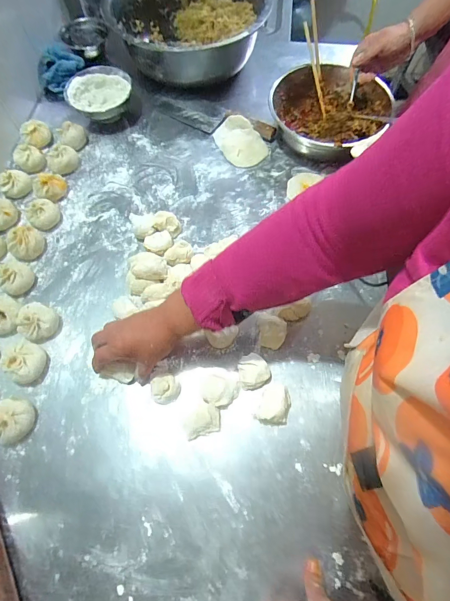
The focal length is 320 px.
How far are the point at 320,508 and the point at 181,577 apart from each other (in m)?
0.205

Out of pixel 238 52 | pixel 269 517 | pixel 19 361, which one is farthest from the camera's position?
pixel 238 52

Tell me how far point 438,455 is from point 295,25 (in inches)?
68.93

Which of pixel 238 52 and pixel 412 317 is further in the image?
pixel 238 52

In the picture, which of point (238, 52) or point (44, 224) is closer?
point (44, 224)

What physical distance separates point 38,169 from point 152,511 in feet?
2.198

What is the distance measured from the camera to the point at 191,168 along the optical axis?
2.244 feet

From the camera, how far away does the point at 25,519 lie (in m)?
0.442

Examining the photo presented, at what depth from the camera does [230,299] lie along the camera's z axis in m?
0.379

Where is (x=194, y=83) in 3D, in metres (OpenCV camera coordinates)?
(-0.070, -0.506, 0.754)

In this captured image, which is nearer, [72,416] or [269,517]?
[269,517]

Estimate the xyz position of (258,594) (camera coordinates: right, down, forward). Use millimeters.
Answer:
(43, 377, 414)

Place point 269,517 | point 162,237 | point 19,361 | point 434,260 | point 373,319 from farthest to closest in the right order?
1. point 162,237
2. point 19,361
3. point 269,517
4. point 373,319
5. point 434,260

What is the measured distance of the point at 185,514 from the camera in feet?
1.461

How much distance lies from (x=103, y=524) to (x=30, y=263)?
44.8 cm

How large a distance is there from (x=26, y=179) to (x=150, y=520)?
650 millimetres

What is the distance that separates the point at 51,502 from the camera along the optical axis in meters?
0.450

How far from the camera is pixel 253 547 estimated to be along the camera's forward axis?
1.414ft

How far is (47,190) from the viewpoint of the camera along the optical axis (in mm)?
621

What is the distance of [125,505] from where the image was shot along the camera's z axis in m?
0.451

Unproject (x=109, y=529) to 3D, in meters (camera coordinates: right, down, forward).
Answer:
(-0.158, 0.313, 0.440)

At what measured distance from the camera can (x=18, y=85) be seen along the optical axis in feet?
2.432

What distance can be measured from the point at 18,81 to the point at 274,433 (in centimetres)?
92.3
